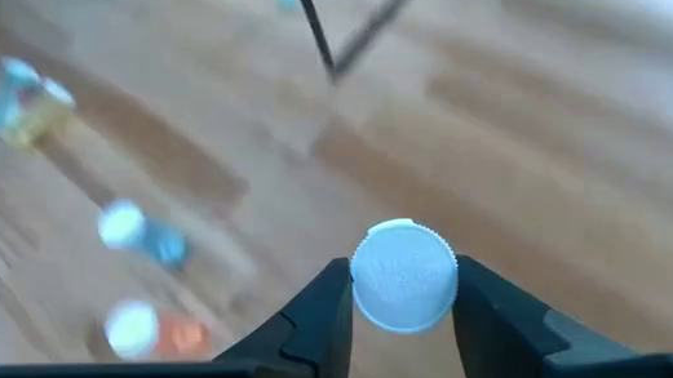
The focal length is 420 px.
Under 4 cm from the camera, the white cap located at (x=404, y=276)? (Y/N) N
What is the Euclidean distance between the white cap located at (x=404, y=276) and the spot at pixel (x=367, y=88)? 27.5 cm
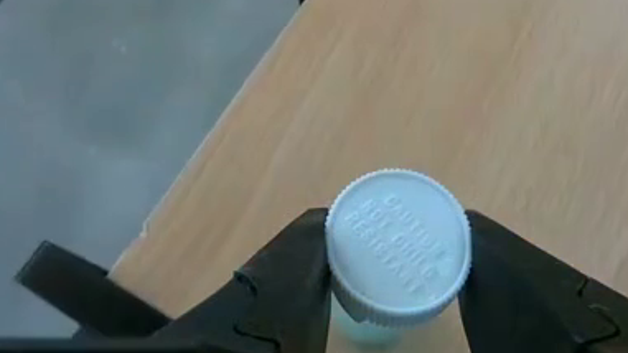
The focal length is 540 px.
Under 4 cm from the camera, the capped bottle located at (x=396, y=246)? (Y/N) N
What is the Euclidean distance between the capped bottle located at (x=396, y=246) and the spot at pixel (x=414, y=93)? 8.3 cm
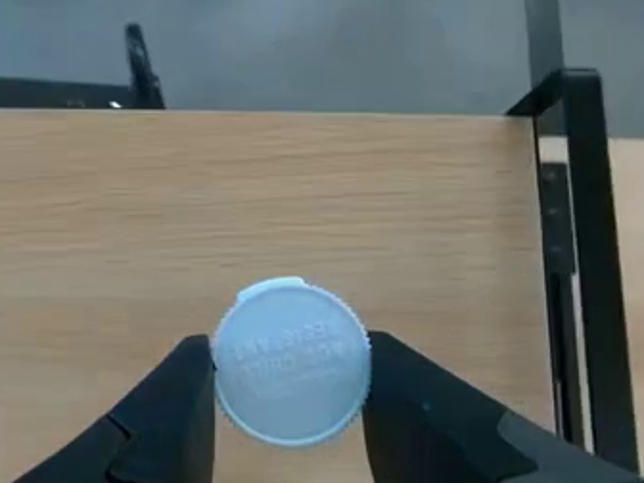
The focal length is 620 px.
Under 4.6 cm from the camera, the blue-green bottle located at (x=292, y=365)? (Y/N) N
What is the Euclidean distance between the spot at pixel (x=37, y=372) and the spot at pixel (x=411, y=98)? 116.0 cm
